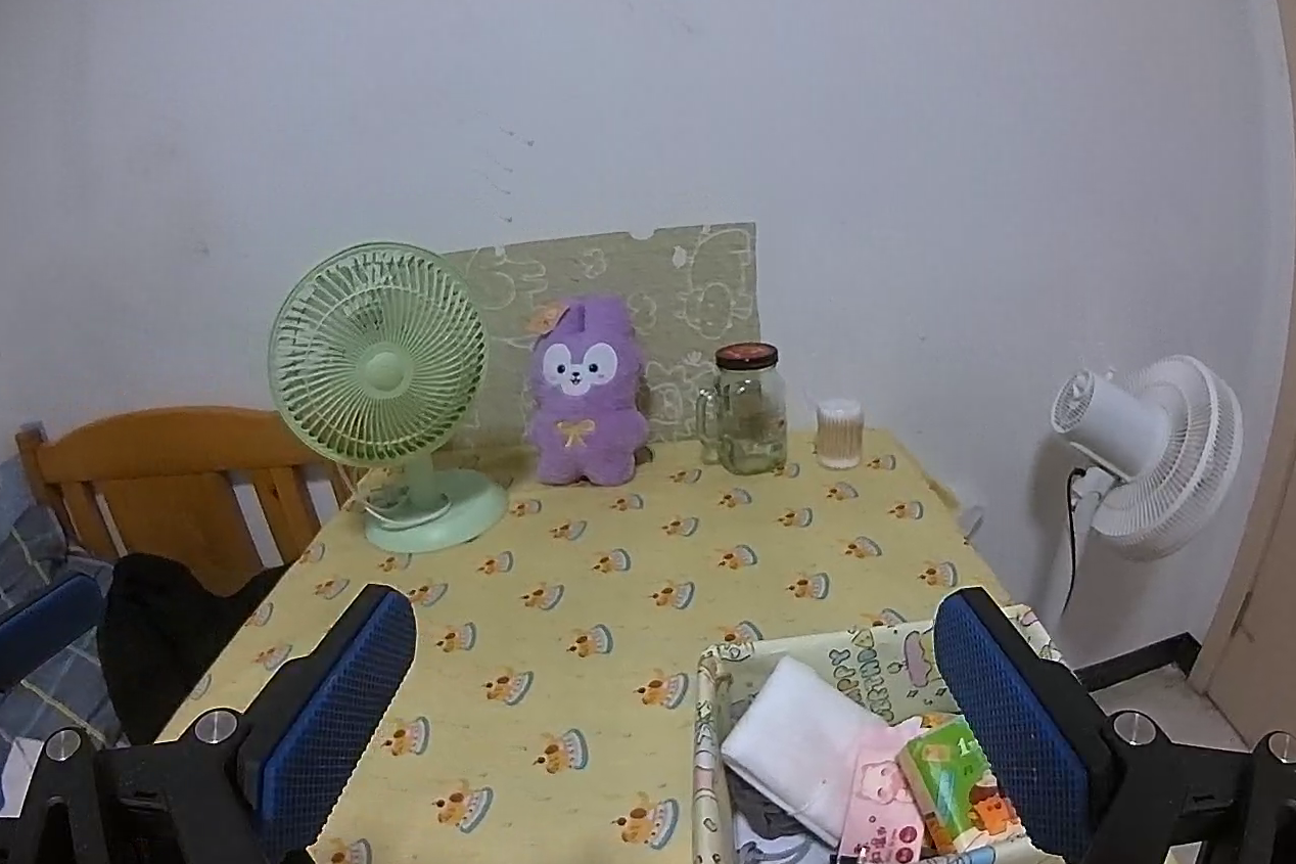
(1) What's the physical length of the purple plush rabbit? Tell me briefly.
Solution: About 8.7 inches, I think.
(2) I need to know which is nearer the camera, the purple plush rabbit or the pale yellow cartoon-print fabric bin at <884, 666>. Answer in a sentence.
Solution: It's the pale yellow cartoon-print fabric bin.
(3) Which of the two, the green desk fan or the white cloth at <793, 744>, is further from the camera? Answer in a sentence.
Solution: The green desk fan is further.
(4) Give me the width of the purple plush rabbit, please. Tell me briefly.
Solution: roughly 4.9 inches
